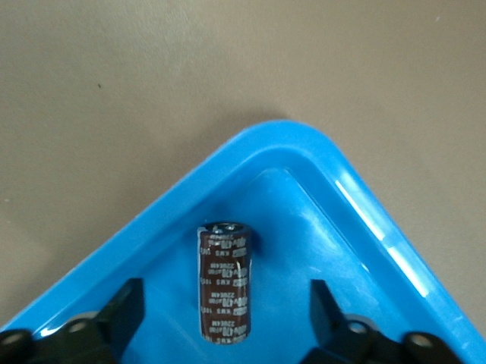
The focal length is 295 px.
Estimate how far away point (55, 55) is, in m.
0.166
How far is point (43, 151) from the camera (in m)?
0.173
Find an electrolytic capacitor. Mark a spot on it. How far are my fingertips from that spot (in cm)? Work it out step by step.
Where the fingertips would meet: pixel (227, 296), depth: about 16.4 cm
Electrolytic capacitor: pixel (226, 284), depth: about 15.3 cm
Ahead = object depth - fingertip depth = 15.3 - 16.4 = -1.1 cm
Right of the fingertips: about 0.0 cm
Down from the fingertips: about -1.0 cm
Distance = sqrt(ahead^2 + right^2 + down^2) = sqrt((-1.1)^2 + 0.0^2 + (-1.0)^2) = 1.5 cm
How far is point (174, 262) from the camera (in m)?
0.178
